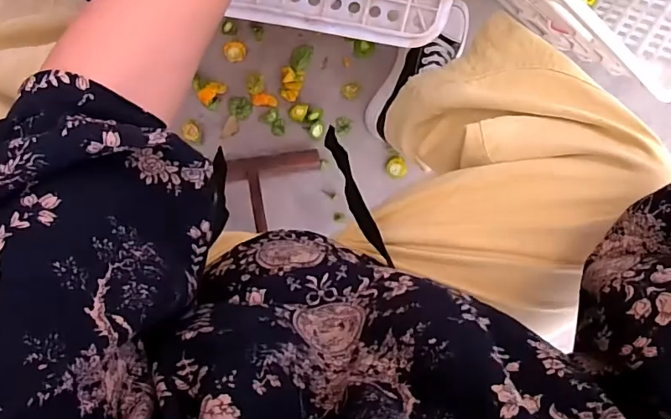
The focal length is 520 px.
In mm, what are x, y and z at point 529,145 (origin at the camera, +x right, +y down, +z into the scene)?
(186, -60, 469)

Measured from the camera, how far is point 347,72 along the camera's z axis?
0.816 m

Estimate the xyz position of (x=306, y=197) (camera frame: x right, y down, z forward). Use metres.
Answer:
(-0.052, -0.021, 0.924)

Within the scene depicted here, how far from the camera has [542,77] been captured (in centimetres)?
57.6

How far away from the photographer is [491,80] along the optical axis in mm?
626

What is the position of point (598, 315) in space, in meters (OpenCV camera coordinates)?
(0.155, 0.069, 0.280)

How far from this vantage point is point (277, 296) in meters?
0.359

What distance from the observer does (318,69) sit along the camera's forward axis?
2.673 feet

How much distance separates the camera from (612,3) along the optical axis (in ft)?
2.502

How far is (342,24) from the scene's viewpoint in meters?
0.477

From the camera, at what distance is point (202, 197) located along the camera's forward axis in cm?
31.3

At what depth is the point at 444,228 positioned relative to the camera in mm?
467
